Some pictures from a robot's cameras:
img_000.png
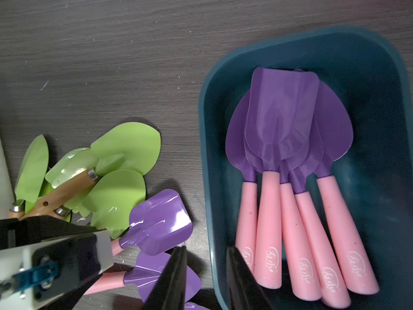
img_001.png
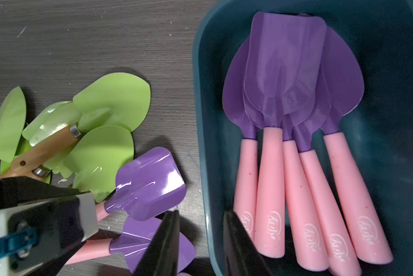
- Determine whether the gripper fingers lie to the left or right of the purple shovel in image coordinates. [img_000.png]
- Left.
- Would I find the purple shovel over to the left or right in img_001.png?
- Right.
